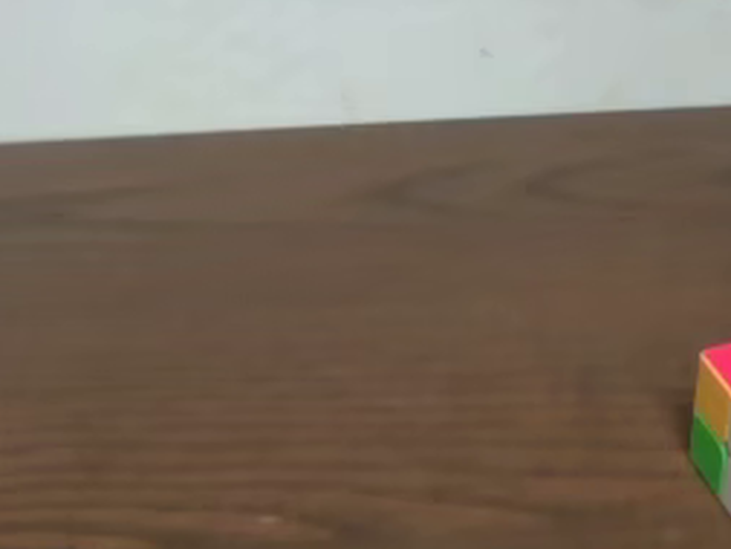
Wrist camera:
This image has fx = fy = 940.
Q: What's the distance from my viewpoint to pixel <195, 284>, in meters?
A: 0.478 meters.
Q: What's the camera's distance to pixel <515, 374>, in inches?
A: 15.2 inches.
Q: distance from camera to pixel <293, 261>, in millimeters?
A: 486 millimeters.
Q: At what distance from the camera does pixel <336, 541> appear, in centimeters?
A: 32.5 centimeters.
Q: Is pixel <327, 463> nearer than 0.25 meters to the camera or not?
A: Nope.
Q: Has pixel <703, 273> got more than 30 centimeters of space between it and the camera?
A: Yep.
